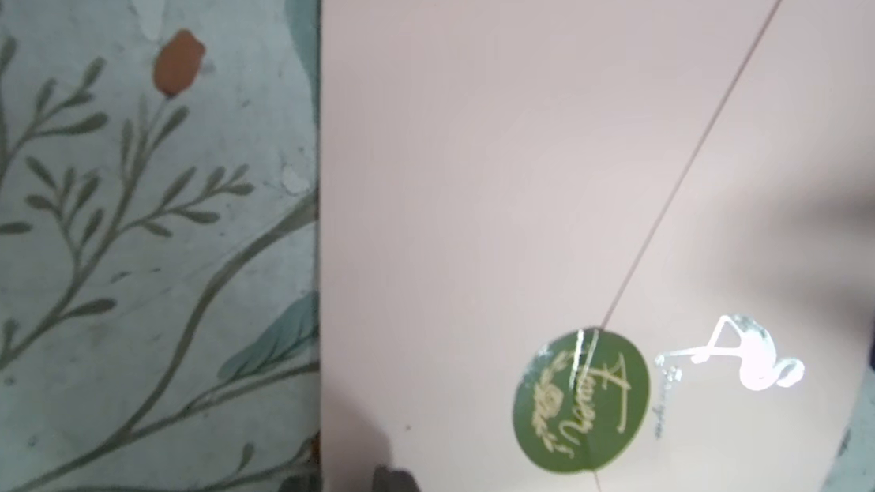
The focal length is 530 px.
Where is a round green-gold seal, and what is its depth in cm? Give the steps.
Position in the image: (580, 401)
Edge pixels: (560, 473), (603, 330)
Size in pixels = √((603 - 560)² + (473 - 330)²) = 149 px
True size ≈ 2.7 cm
Distance = focal length · true size / size in pixels = 530 · 2.7 / 149 = 9.6 cm
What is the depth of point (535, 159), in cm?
8.9
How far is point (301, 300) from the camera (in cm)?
8.6
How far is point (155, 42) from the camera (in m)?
0.076
